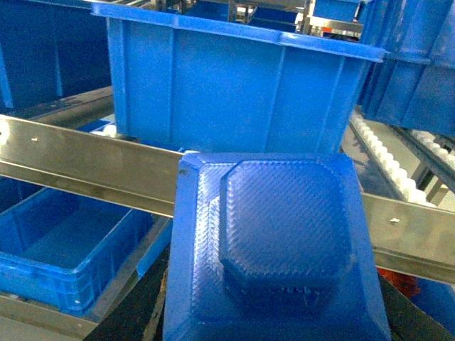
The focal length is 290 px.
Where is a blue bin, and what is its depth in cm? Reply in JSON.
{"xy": [201, 84], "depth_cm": 35.0}
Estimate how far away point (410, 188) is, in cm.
41.3
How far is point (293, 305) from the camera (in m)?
0.061
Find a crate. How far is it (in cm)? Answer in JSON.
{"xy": [50, 269], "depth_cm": 64.4}
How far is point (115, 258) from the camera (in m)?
0.812
